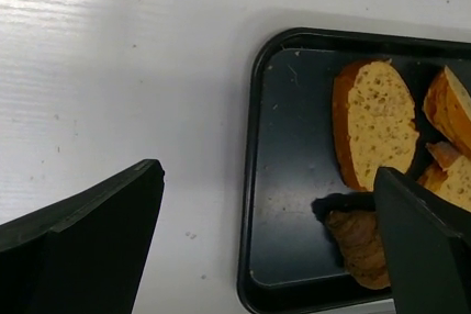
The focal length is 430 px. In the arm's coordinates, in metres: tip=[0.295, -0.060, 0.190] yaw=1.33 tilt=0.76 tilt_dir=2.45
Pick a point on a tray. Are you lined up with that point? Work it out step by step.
Tray: at (283, 187)
Going straight down, the gripper lands at: (181, 98)
Error right in the image ≈ 0.082 m
Error up in the image ≈ -0.081 m
Image right, in the arm's axes = (cos(yaw), sin(yaw)) = (cos(1.33), sin(1.33)) = (0.238, 0.971)
Image up, in the arm's axes = (-sin(yaw), cos(yaw)) = (-0.971, 0.238)
Move = error right · image right + error up · image up = 0.082 · (0.238, 0.971) + (-0.081) · (-0.971, 0.238) = (0.098, 0.060) m
Target = tip + move = (0.295, -0.060) + (0.098, 0.060) = (0.393, 0.000) m
Distance to move = √(0.098² + 0.060²) = 0.115 m
Lined up (within 0.02 m)? 0.115 ≥ 0.02, so no
